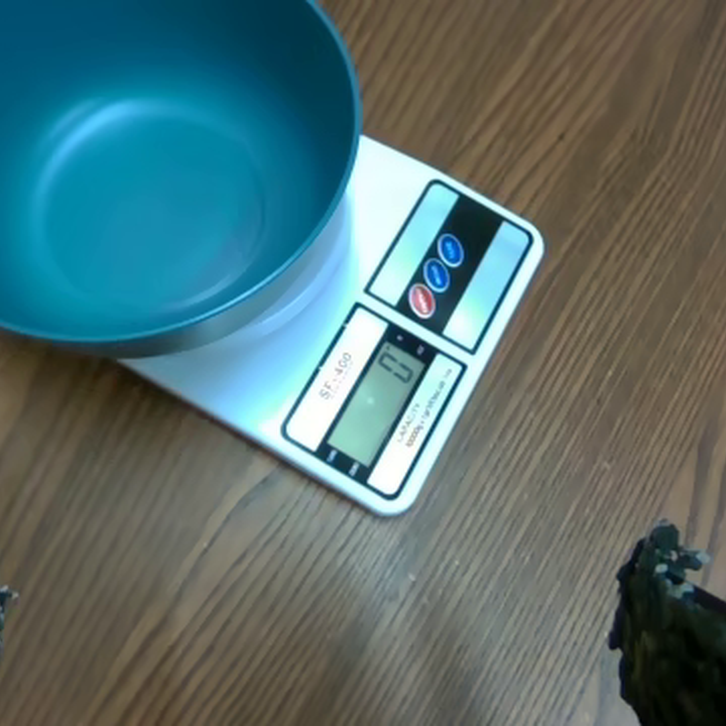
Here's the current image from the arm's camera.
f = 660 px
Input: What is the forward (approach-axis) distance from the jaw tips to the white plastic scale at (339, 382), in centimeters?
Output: ~17.5cm.
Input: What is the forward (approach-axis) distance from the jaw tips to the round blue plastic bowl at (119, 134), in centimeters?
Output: ~23.6cm.
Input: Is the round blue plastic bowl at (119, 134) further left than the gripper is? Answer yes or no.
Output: Yes.
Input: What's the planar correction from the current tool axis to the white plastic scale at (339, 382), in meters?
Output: Right by 0.012m; down by 0.056m.
